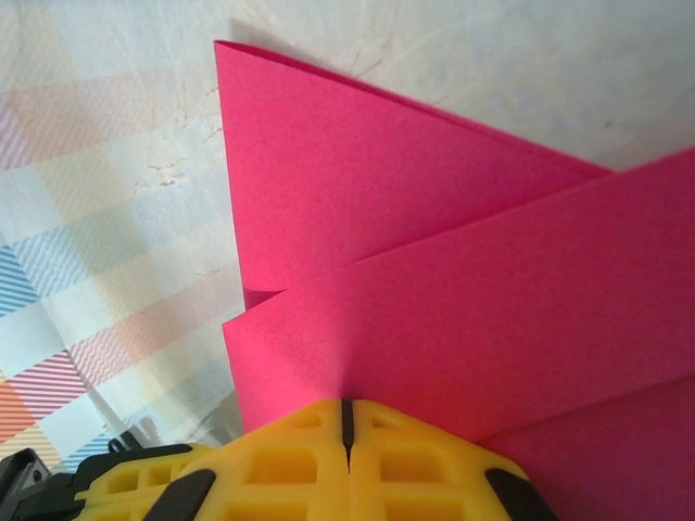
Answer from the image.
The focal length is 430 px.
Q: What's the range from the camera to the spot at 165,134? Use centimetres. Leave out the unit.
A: 10.0
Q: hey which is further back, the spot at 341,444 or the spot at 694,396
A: spot at 341,444
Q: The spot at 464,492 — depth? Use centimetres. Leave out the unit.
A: 5.7
